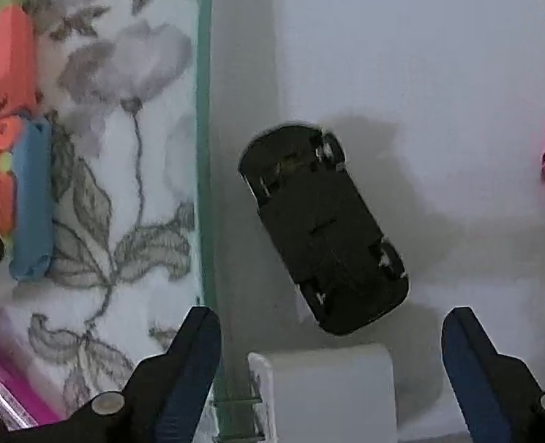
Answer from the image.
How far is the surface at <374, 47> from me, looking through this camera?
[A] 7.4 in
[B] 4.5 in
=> A
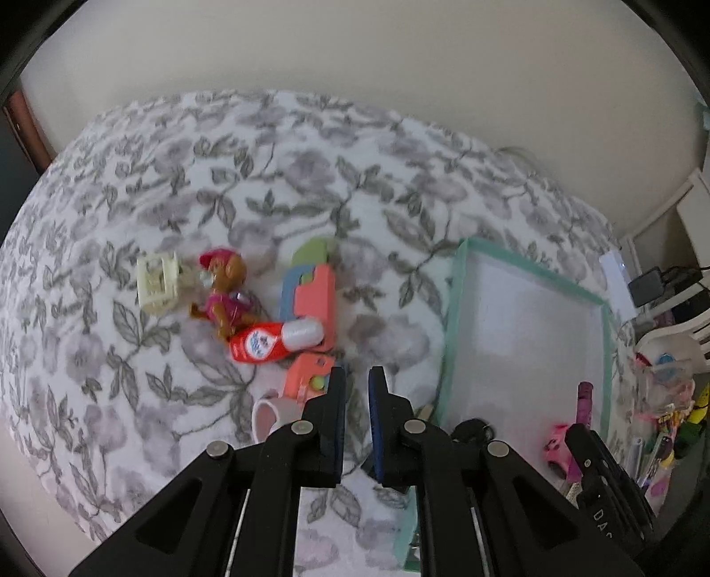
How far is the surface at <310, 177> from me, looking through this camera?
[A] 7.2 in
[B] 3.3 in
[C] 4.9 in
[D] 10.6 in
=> D
